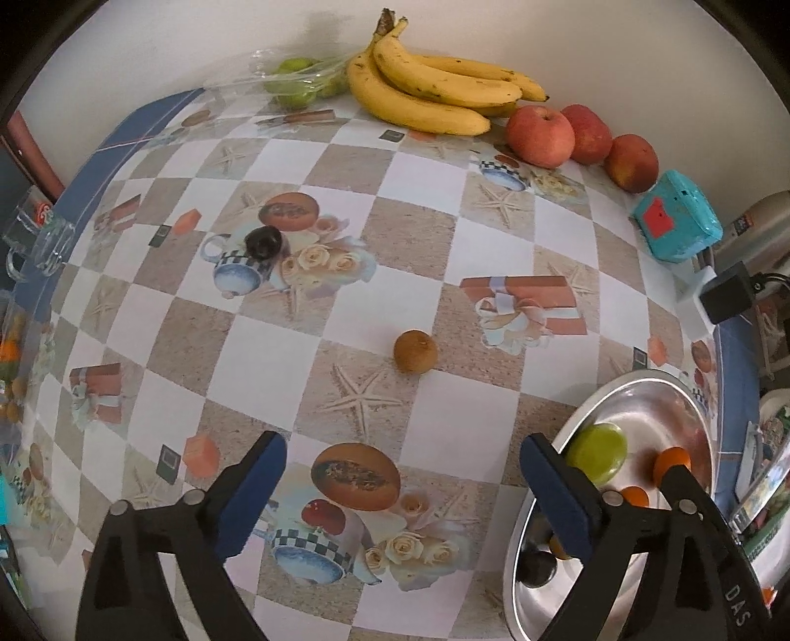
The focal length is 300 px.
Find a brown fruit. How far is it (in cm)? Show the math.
Position in the image: (415, 351)
Edge pixels: (414, 374), (417, 329)
Apparent span = √((417 − 414)² + (374 − 329)²) = 45 px
True span ≈ 2.6 cm
Distance from the camera = focal length × true span / apparent span = 300 × 2.6 / 45 = 17.3 cm
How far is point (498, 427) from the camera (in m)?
0.182
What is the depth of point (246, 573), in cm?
14.0
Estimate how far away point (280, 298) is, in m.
0.196
